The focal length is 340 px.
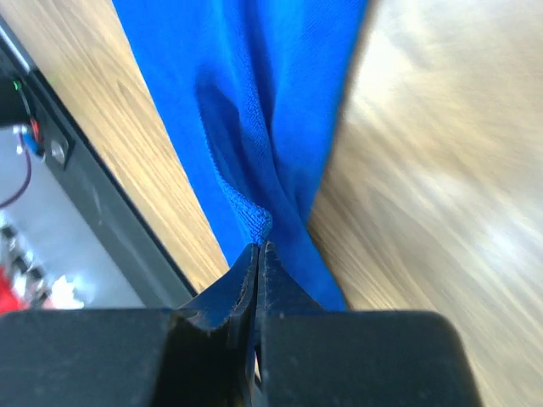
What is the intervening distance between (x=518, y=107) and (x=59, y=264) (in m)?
0.744

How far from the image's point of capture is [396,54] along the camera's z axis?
162 millimetres

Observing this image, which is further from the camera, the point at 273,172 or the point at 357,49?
the point at 273,172

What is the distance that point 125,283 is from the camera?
1.596ft

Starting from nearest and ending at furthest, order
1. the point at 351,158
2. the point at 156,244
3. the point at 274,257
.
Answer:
the point at 274,257 → the point at 351,158 → the point at 156,244

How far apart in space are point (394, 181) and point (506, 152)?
5.4 cm

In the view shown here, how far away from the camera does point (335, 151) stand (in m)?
0.204

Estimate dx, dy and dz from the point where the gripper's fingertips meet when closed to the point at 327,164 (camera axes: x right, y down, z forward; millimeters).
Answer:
(39, -45, 61)

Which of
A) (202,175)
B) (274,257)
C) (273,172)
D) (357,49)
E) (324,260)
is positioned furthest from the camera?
(202,175)

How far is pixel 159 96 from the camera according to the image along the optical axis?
26.7cm

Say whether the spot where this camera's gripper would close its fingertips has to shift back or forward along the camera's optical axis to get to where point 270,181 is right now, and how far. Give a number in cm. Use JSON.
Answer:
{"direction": "forward", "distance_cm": 7.5}

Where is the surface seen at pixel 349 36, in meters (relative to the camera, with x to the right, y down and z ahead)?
(0.039, -0.087, 0.169)

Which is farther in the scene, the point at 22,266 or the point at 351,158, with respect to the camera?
the point at 22,266

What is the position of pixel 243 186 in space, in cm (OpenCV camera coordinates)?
(-2.0, -1.3, 22.5)

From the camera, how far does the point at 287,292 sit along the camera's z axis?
8.8cm

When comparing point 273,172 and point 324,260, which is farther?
point 324,260

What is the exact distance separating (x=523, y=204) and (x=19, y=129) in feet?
2.041

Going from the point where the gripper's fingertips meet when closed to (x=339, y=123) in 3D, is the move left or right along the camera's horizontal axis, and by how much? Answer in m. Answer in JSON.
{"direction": "right", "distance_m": 0.044}

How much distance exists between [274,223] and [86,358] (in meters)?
0.202

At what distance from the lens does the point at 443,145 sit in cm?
16.7

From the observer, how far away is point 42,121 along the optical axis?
1.413 ft

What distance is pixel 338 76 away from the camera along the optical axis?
18.1 cm

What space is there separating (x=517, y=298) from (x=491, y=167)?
73mm

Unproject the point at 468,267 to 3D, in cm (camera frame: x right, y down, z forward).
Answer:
(10.8, 3.4, 18.4)

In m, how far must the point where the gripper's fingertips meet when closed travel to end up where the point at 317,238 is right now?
0.099

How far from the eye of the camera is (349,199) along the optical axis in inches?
8.35

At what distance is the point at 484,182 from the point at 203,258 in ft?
0.846
